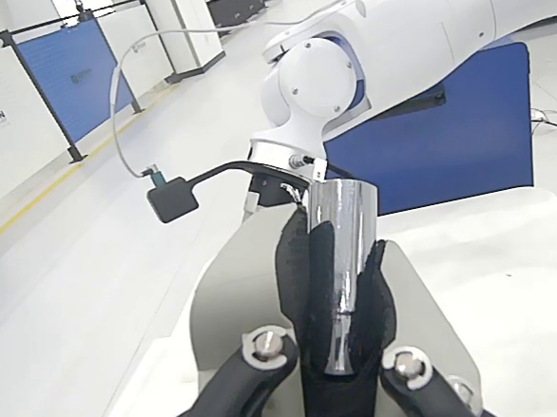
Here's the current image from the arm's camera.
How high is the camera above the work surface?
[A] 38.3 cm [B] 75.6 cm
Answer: [A] 38.3 cm
